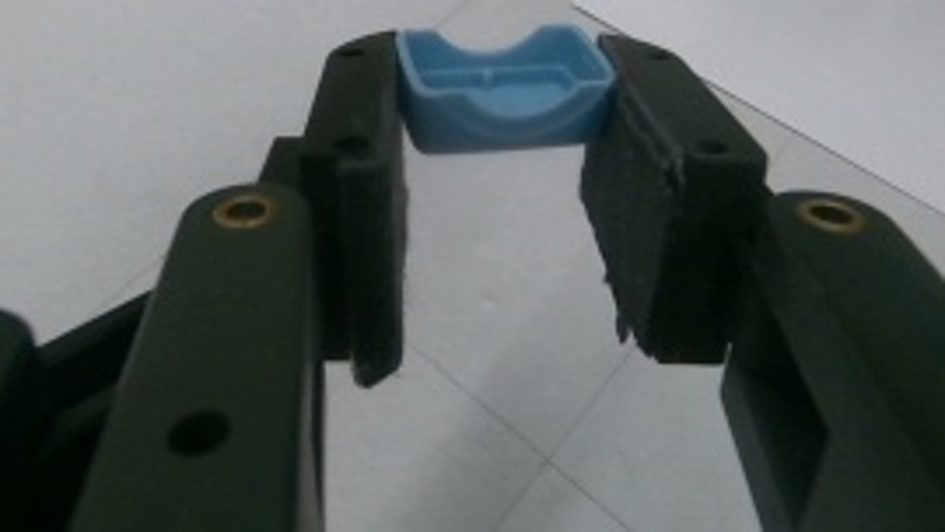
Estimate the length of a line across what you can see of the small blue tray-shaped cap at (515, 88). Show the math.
Real size ≈ 2.7 cm
Edges: (405, 94), (611, 83)
Size in the image = √((611 - 405)² + (94 - 83)²) = 206 px
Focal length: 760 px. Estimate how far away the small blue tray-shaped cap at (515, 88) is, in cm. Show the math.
Depth = focal length × real size / size in the image = 760 × 2.7 / 206 = 10.0 cm
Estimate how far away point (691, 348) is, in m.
0.090
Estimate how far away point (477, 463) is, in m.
0.145
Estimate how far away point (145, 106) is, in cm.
19.7
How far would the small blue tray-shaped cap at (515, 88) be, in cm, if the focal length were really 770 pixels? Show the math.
Depth = focal length × real size / size in the image = 770 × 2.7 / 206 = 10.1 cm
